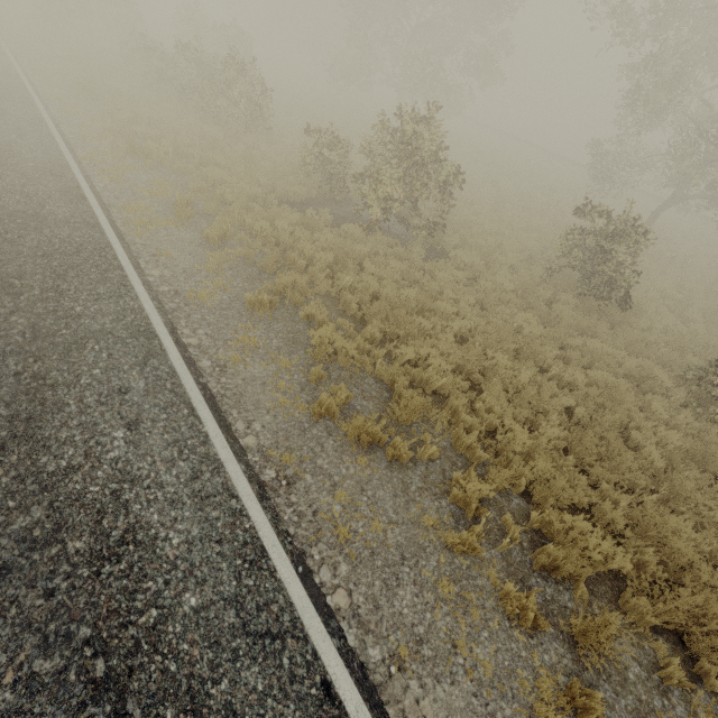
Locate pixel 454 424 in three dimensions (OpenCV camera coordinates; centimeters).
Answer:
(175, 120, 654)

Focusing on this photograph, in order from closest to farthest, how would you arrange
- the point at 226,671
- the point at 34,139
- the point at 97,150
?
the point at 226,671, the point at 34,139, the point at 97,150

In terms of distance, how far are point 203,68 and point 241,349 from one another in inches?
697

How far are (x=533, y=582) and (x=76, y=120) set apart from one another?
1917cm

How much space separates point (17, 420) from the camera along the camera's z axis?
4.37 meters

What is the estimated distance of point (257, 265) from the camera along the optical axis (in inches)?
332

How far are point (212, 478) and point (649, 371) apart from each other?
1017 cm

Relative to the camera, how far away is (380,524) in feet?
15.3

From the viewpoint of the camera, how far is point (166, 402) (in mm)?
5148

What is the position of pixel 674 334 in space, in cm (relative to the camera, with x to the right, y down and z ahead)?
(951, -73, 1081)

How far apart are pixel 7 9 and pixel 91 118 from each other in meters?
27.2

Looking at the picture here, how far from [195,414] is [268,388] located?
4.08 feet

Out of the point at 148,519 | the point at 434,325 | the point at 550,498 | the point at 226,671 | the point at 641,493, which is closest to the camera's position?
the point at 226,671

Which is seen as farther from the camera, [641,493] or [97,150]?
[97,150]

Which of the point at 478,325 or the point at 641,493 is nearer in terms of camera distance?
the point at 641,493

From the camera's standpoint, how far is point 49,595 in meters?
3.28

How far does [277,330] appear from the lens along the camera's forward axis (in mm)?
7188

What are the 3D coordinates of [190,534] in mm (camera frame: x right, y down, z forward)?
(-1864, 1938, 3963)

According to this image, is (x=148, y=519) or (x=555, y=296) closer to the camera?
(x=148, y=519)

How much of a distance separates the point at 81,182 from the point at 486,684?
43.0 ft

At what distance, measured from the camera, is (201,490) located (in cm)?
435

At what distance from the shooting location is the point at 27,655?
9.73ft
